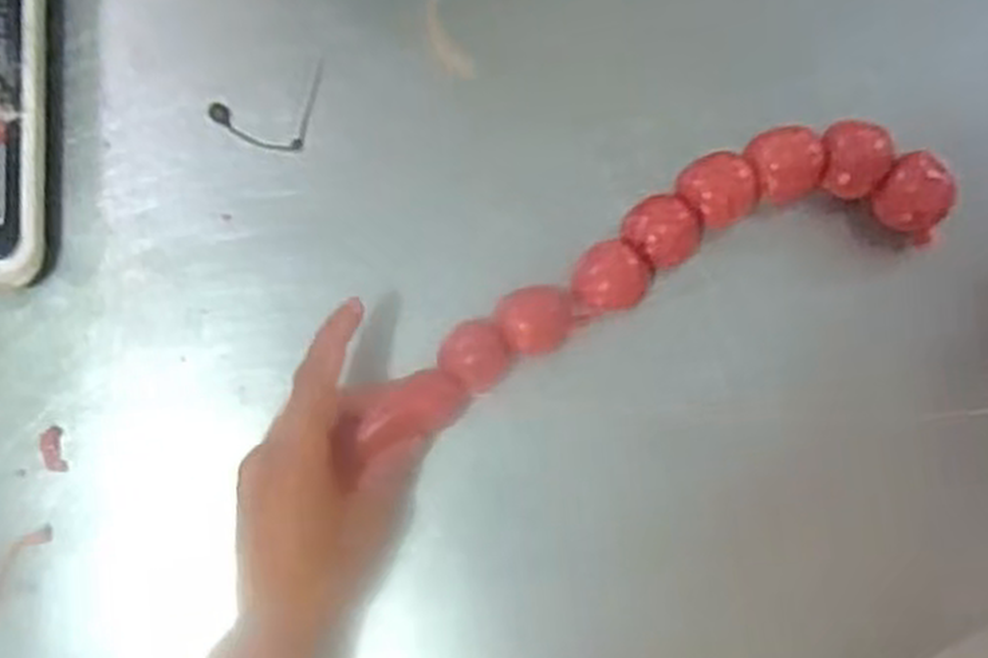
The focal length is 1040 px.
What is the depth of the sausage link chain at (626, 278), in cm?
52.2
